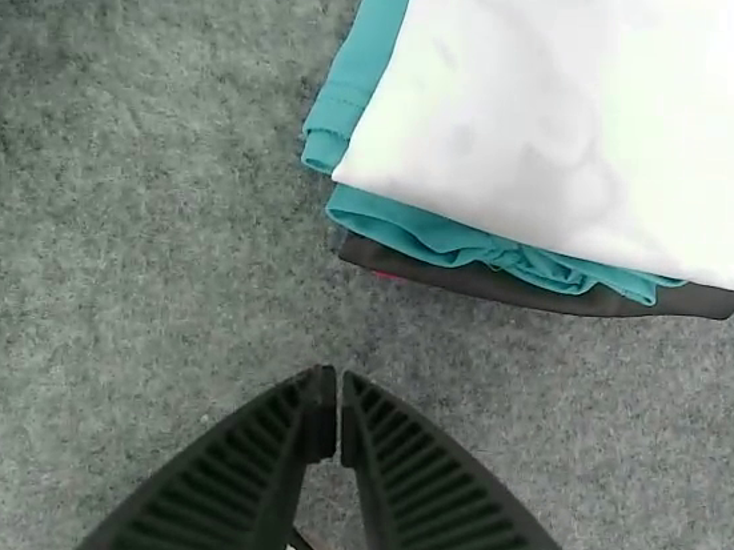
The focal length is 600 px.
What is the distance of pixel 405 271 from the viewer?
0.754 feet

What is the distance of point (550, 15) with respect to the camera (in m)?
0.189

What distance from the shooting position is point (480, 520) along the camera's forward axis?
88mm

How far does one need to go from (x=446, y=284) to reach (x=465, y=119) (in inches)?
2.68

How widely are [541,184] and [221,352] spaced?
0.143m

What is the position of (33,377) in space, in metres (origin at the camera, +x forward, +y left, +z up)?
(0.240, 0.132, -0.041)

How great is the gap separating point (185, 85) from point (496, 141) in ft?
0.436

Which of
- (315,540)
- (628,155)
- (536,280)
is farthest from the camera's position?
(315,540)

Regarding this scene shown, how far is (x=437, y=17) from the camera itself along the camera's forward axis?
0.635 ft

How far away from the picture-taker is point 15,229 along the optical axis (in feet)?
0.784

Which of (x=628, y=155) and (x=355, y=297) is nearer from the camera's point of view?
(x=628, y=155)

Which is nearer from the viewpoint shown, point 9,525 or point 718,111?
point 718,111

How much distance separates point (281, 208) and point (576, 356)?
0.146 metres

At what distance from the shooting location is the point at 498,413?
0.264 meters

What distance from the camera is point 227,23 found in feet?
0.815

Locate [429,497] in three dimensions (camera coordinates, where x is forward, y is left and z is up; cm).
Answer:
(9.4, -1.0, -3.5)

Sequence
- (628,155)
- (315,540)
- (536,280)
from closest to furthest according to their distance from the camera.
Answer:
(628,155) → (536,280) → (315,540)

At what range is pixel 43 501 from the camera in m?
0.241

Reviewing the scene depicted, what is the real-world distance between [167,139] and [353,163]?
0.096 m

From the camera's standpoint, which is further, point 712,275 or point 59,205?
point 59,205

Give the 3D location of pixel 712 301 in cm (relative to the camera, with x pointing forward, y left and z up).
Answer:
(22.4, -13.0, -1.0)

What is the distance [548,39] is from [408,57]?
0.144 feet

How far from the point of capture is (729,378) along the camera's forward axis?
279mm
